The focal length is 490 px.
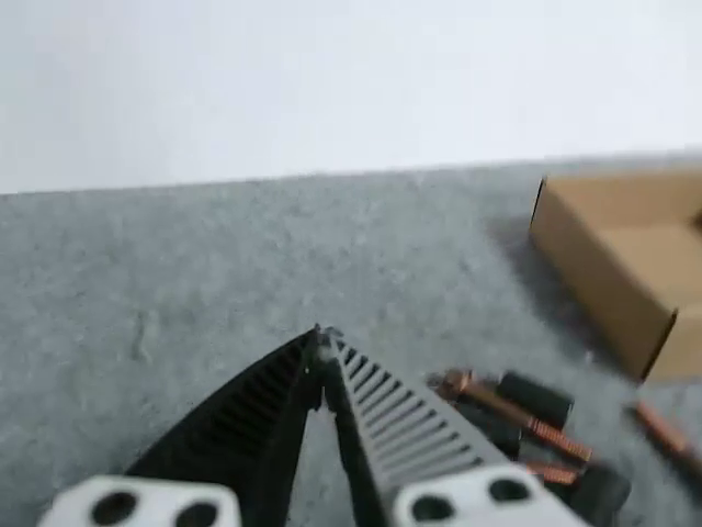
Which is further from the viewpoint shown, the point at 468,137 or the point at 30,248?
the point at 468,137

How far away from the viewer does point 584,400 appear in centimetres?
26.5

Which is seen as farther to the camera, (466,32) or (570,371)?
(466,32)

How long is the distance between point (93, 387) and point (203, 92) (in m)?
0.253

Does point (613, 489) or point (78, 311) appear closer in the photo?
point (613, 489)

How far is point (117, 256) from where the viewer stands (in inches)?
14.92

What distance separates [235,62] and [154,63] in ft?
0.209

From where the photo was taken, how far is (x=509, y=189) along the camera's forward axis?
0.470m

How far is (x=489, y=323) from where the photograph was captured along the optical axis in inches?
12.43

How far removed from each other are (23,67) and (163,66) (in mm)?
108

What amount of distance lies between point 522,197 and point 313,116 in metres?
0.205

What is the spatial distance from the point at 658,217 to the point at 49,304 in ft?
1.467

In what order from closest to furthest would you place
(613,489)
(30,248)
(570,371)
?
(613,489) < (570,371) < (30,248)

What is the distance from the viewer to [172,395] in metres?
0.269

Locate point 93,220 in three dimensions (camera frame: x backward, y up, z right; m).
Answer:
(-0.423, 0.038, -0.219)

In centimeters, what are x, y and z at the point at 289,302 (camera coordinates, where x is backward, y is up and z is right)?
(-33.4, -2.6, -4.2)

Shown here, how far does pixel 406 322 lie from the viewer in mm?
317

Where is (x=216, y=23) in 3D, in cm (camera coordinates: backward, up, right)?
(-38.5, 18.7, -10.4)

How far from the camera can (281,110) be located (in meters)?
0.428

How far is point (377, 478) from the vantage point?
0.258 ft

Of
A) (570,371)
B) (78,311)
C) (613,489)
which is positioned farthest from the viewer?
(78,311)

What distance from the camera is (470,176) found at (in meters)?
0.486

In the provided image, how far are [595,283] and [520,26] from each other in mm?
236
